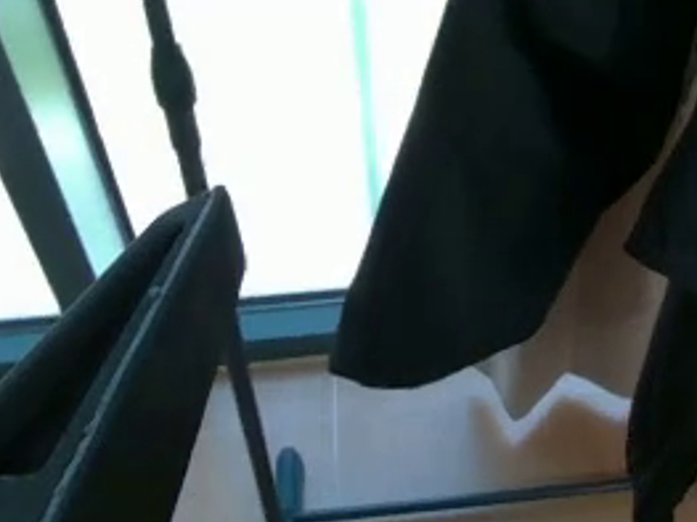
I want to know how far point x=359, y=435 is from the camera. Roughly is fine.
Maybe 149 centimetres.
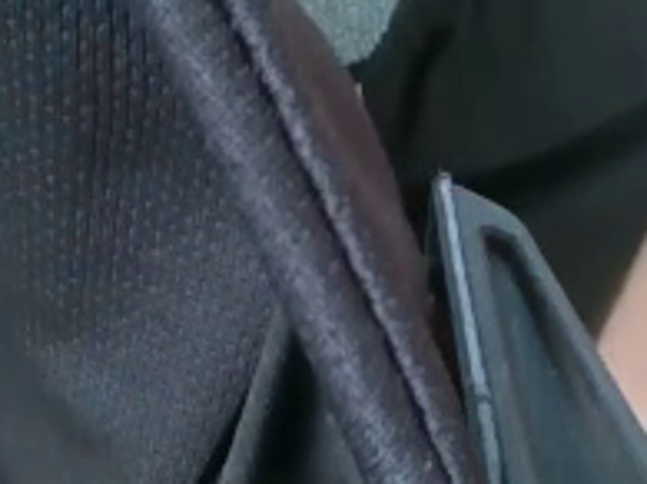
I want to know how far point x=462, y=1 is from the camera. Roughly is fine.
Maybe 51 centimetres.
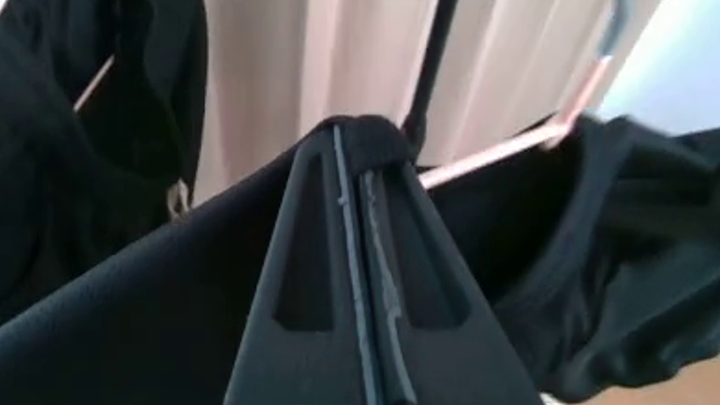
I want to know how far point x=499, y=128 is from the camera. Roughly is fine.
Maybe 134 centimetres.
